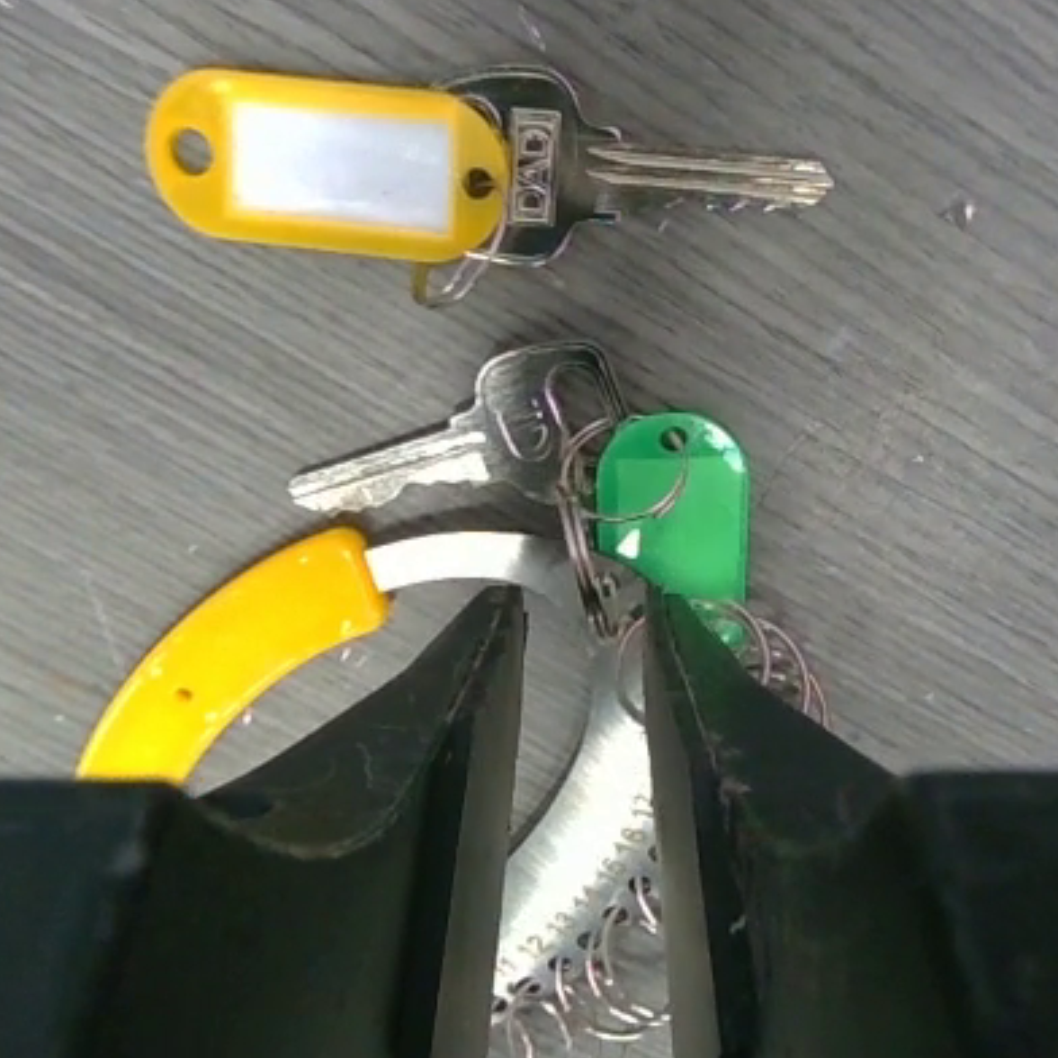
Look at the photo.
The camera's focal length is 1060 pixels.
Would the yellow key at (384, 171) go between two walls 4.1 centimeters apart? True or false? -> true
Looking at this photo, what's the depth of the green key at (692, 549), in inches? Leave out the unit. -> 6.1
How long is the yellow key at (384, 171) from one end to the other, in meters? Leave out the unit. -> 0.049
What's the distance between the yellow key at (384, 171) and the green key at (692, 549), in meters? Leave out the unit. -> 0.068
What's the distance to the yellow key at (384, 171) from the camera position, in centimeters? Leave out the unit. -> 13.7
